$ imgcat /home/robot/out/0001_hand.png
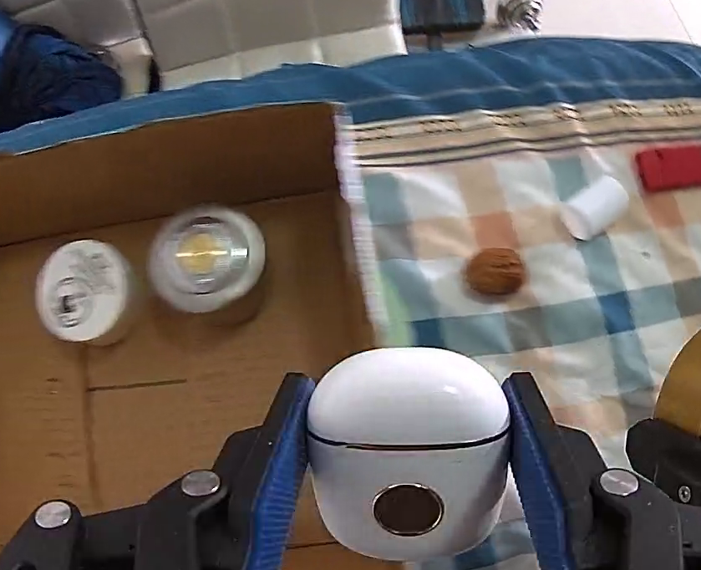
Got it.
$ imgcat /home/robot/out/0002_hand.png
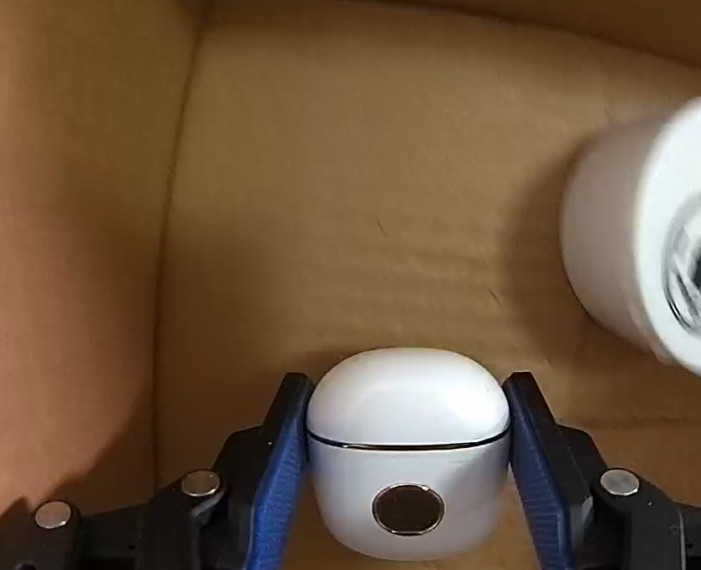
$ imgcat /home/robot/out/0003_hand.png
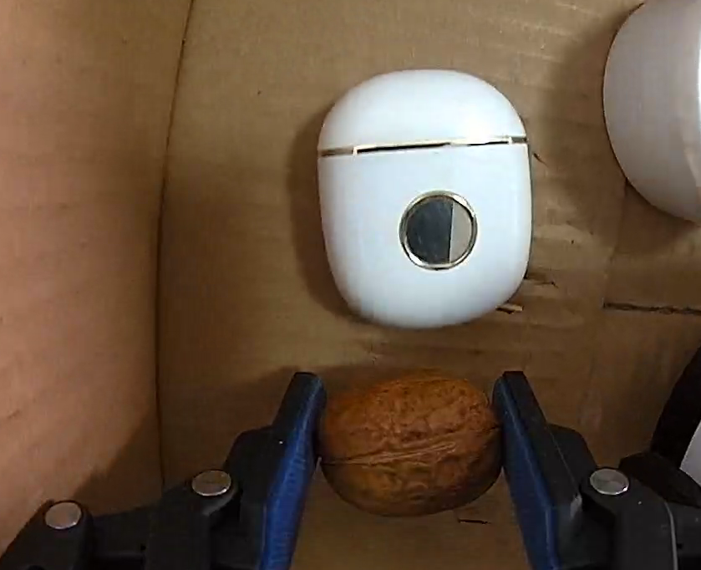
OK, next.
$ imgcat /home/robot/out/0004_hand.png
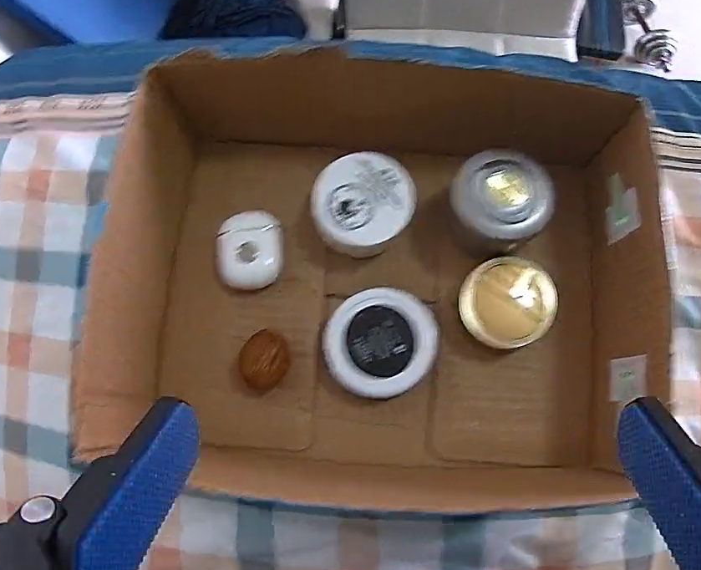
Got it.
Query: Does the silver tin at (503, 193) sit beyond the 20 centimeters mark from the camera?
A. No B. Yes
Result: B
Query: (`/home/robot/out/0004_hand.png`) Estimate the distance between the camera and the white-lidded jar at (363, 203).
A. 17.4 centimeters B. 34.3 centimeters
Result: B
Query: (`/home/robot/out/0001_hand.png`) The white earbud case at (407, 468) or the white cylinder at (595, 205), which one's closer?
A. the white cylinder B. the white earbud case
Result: B
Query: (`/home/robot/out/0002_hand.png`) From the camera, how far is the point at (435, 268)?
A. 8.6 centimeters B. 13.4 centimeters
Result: B
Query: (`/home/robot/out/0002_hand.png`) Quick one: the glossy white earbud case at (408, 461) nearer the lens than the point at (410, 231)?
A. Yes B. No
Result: A
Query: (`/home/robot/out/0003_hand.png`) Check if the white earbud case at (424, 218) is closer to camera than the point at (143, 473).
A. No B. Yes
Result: B
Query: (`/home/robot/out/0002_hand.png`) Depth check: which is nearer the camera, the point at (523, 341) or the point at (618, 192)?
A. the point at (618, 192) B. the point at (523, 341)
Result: A
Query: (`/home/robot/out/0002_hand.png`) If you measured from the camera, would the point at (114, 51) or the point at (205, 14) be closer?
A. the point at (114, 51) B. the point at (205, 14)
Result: A
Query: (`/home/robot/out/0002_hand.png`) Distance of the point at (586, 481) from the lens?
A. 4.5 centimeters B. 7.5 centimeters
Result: B
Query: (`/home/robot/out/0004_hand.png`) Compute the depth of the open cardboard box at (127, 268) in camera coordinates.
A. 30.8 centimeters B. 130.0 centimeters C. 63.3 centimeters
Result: A
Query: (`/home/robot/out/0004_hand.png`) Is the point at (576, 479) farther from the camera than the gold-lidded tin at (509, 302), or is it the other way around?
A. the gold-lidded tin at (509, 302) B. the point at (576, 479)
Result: A
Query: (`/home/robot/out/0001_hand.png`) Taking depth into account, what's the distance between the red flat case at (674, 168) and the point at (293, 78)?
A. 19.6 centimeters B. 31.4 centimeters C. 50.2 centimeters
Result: B
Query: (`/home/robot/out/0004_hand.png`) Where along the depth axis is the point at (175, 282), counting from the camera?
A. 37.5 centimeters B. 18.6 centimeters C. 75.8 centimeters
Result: A
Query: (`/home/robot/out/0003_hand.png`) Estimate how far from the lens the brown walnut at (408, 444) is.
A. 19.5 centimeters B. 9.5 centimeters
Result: B
